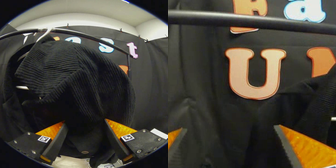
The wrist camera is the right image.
The segment joining the spot at pixel (x=305, y=164) and the black rail located at (x=220, y=19) has a length of 18 centimetres.
The black rail located at (x=220, y=19) has a depth from the camera of 18 centimetres.
The distance between the lens and the spot at pixel (x=229, y=71) is 100 centimetres.
The spot at pixel (x=199, y=95) is at a depth of 106 centimetres.
The camera is separated from the spot at pixel (x=189, y=116) by 104 centimetres.
